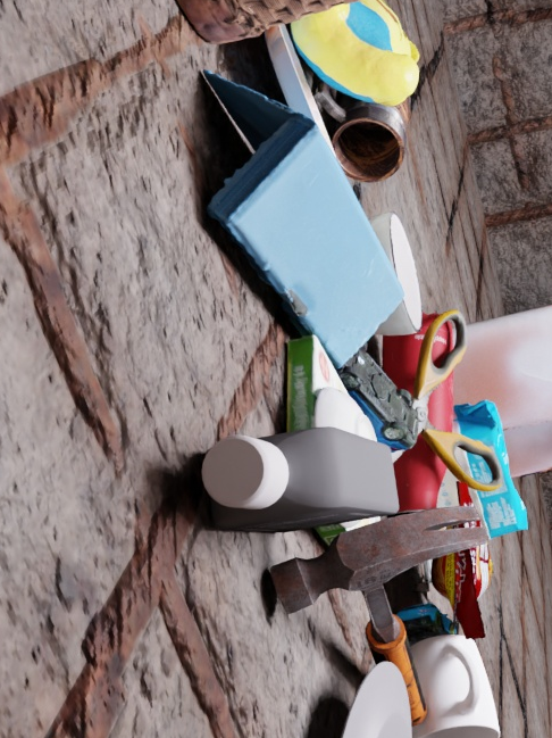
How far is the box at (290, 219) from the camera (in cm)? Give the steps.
Edges: (203, 71), (397, 308)
True span across the view ≈ 22.6 cm
Apparent span = √((397 - 203)² + (308 - 71)²) = 306 px
Focal length ≈ 1040 px
Distance from the camera = focal length · true span / apparent span = 1040 · 22.6 / 306 = 76.8 cm
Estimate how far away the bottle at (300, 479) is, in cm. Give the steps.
Edges: (205, 489), (394, 469)
True span across the view ≈ 10.9 cm
Apparent span = √((394 - 205)² + (489 - 469)²) = 190 px
Distance from the camera = focal length · true span / apparent span = 1040 · 10.9 / 190 = 59.7 cm
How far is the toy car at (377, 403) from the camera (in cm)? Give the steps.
Edges: (354, 354), (412, 446)
True span across the view ≈ 9.4 cm
Apparent span = √((412 - 354)² + (446 - 354)²) = 109 px
Distance from the camera = focal length · true span / apparent span = 1040 · 9.4 / 109 = 89.7 cm
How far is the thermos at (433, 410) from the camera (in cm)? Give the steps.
Edges: (424, 313), (424, 509)
True span across the view ≈ 19.7 cm
Apparent span = 509 - 313 = 196 px
Distance from the camera = focal length · true span / apparent span = 1040 · 19.7 / 196 = 104.5 cm
